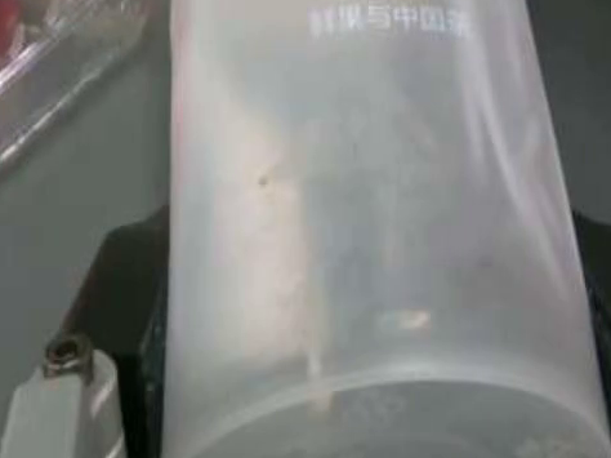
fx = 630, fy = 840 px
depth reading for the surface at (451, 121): 8.5 centimetres
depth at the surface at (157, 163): 17.7 centimetres
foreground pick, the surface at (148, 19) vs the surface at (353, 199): the surface at (353, 199)
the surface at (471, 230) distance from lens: 8.1 centimetres
